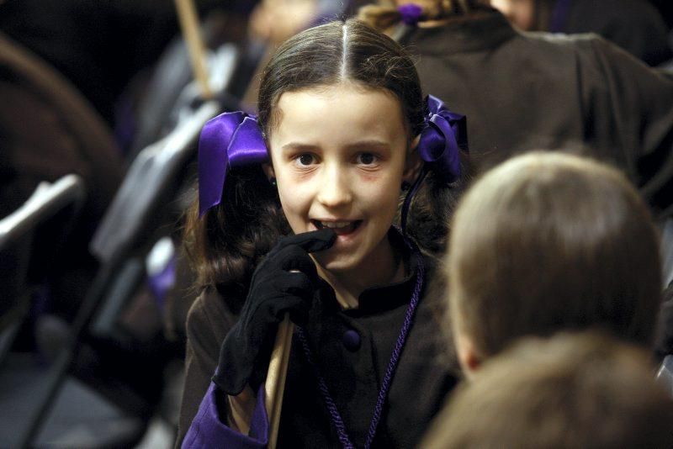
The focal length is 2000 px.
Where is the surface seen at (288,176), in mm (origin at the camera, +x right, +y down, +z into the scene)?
(-60, -60, 2545)

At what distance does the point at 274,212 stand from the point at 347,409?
329 mm

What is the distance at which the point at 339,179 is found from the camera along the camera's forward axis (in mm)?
2473

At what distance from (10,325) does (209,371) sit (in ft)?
4.48

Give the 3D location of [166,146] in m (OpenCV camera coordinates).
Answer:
(-0.41, -0.19, 4.84)

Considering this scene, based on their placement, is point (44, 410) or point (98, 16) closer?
point (44, 410)

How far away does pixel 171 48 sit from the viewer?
8.52 m

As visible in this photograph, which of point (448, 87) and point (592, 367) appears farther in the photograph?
point (448, 87)

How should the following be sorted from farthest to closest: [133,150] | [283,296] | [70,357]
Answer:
1. [133,150]
2. [70,357]
3. [283,296]

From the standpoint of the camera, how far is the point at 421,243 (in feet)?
9.39

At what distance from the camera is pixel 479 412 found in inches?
59.6

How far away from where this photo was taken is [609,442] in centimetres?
147

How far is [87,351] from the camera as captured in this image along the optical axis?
524cm

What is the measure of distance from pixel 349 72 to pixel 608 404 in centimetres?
110

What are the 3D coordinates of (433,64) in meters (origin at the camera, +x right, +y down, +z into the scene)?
(0.19, -0.32, 3.96)

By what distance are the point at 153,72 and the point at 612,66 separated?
476 centimetres

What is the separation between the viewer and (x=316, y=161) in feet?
8.30

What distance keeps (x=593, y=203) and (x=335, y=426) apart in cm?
86

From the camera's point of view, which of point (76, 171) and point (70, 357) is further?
point (76, 171)

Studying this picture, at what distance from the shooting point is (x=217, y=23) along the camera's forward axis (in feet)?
28.6

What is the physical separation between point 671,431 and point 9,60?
4162 millimetres

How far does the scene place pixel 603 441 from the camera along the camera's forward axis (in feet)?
4.83

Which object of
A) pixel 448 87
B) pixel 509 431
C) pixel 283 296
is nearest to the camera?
pixel 509 431
